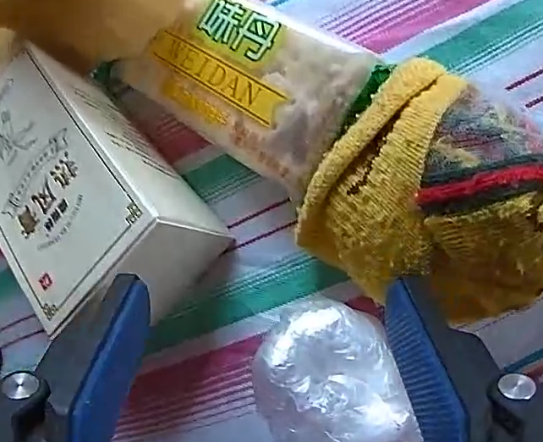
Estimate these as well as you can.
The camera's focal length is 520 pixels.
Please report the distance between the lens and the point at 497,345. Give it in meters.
0.143 meters

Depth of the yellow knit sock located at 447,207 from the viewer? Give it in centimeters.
10.9 centimeters

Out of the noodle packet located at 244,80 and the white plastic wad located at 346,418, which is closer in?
the white plastic wad

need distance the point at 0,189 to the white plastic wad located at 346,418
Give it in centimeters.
12.6 centimeters

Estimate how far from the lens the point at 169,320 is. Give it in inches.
7.2 inches

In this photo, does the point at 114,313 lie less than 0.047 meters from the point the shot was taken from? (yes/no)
no

